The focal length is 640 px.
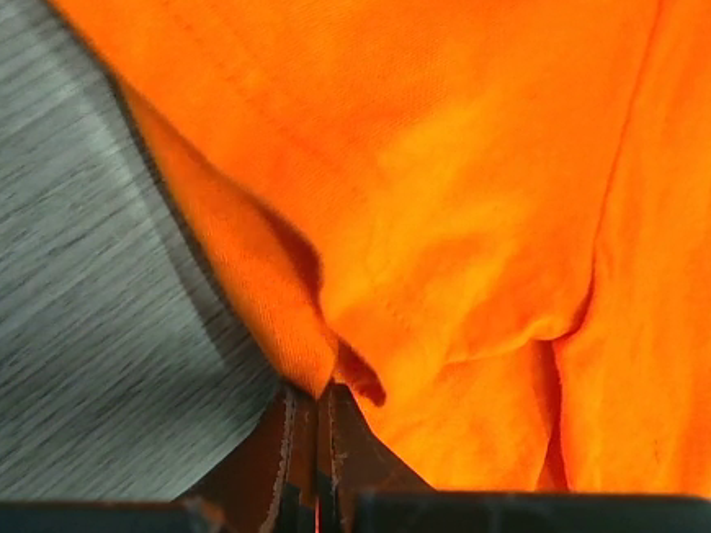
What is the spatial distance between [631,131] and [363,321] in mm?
111

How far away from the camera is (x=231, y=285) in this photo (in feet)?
0.432

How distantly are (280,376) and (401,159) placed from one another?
0.185 feet

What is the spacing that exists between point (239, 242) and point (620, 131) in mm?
128

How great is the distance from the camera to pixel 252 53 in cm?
12.9

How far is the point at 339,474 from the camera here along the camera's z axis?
8.5cm

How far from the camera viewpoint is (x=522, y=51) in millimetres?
169

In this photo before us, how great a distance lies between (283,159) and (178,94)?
2.5cm

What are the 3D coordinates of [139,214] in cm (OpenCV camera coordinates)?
(-4.2, -1.0, 12.3)

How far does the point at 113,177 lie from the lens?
0.119m

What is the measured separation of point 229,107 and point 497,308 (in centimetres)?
8.8

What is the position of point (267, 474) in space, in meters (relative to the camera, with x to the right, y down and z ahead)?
(-0.012, 0.028, 0.085)

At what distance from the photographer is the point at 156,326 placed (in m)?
0.128

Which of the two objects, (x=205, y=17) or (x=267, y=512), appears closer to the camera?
(x=267, y=512)

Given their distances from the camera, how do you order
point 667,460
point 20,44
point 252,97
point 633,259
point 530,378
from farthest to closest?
point 667,460 > point 633,259 > point 530,378 > point 252,97 > point 20,44

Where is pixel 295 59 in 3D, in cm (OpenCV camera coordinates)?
(-1.3, -4.3, 13.5)

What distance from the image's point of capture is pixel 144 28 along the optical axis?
0.375 ft

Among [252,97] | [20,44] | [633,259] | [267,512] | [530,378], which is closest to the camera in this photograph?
[267,512]

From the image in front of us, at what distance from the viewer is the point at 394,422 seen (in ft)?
0.531

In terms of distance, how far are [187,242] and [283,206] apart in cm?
2.1

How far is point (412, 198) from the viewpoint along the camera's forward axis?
0.501 feet

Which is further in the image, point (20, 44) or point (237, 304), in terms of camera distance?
point (237, 304)

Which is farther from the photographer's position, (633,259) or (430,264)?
(633,259)
